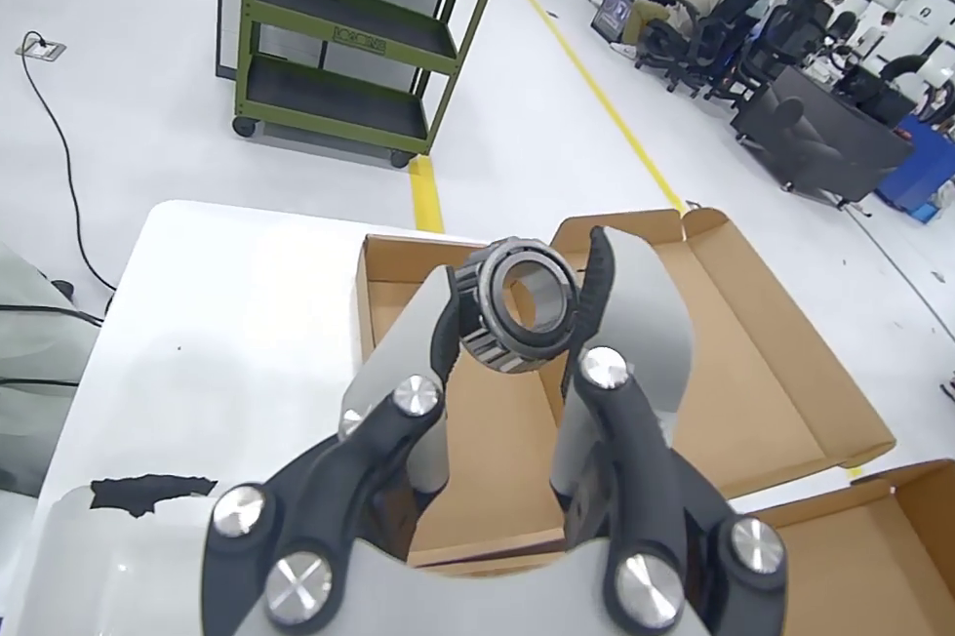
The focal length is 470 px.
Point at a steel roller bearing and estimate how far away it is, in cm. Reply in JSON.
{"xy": [491, 332], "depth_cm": 11.7}
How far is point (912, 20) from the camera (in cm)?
256.4
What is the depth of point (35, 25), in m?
1.45
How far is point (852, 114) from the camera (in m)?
2.56
